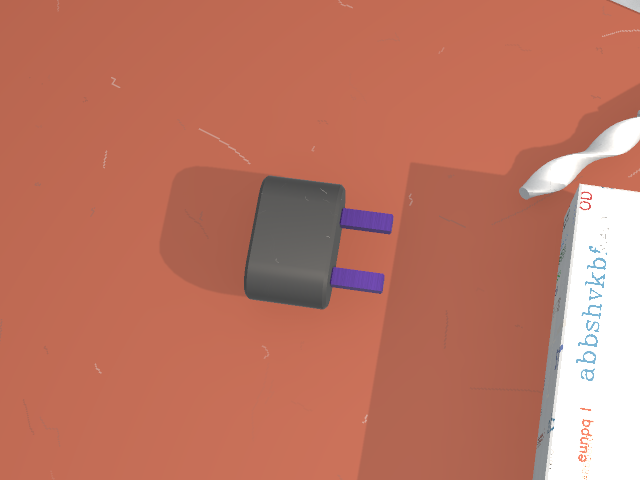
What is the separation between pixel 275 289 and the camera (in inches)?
14.33

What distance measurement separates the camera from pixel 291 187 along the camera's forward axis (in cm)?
37.2

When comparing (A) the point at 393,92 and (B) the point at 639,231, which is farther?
(A) the point at 393,92

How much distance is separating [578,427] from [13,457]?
194 millimetres

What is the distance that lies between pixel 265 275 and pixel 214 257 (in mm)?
33

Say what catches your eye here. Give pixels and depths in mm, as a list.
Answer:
- charger (305, 243): 364 mm

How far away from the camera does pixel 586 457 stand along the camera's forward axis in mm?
322

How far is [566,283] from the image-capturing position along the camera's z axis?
34.4 cm

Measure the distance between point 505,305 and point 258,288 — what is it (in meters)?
0.088

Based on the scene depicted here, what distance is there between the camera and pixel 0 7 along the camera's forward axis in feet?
1.403

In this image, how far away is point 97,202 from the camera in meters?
0.399

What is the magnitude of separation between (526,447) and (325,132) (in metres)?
0.136

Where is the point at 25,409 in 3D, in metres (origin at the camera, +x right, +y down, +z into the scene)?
(-0.105, 0.060, 0.377)

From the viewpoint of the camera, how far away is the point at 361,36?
0.412 metres

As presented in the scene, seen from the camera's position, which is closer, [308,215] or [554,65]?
[308,215]

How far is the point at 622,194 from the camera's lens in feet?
1.136

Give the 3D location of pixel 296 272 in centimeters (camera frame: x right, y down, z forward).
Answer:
(-0.8, 1.1, 36.2)

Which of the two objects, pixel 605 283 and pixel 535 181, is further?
pixel 535 181
